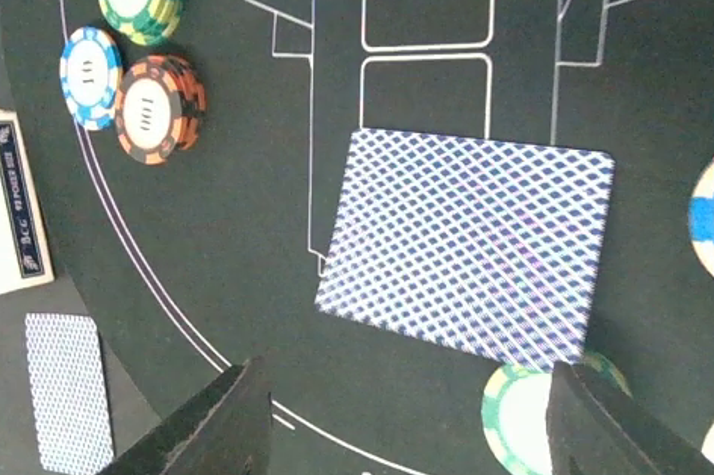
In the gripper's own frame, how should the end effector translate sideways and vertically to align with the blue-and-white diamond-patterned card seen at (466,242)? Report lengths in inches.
0.7 in to the right, 0.9 in down
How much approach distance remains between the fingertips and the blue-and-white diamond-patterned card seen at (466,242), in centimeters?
roughly 8.5 cm
